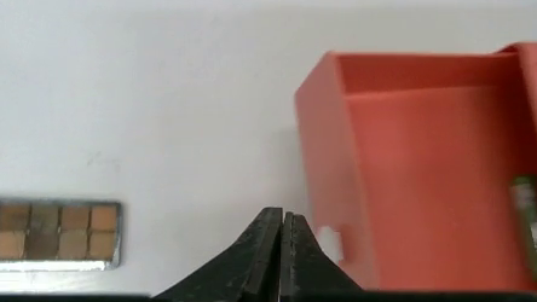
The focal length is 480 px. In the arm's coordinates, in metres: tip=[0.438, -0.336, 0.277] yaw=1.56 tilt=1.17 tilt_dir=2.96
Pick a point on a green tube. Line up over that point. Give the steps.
Green tube: pixel (527, 225)
Going straight down, the gripper lands at: (172, 263)
Offset right in the image ≈ 0.193 m
Offset up in the image ≈ 0.021 m
Image right, in the arm's axes = (cos(yaw), sin(yaw)) = (cos(1.56), sin(1.56)) = (0.011, 1.000)
Image up, in the arm's axes = (-sin(yaw), cos(yaw)) = (-1.000, 0.011)
Move = offset right × image right + offset up × image up = 0.193 × (0.011, 1.000) + 0.021 × (-1.000, 0.011) = (-0.019, 0.193) m
Goal = tip + move = (0.438, -0.336) + (-0.019, 0.193) = (0.419, -0.143) m
Length of the move = √((-0.019)² + 0.193²) = 0.194 m
Lined up before the move (within 0.02 m)? 0.194 ≥ 0.02, so no
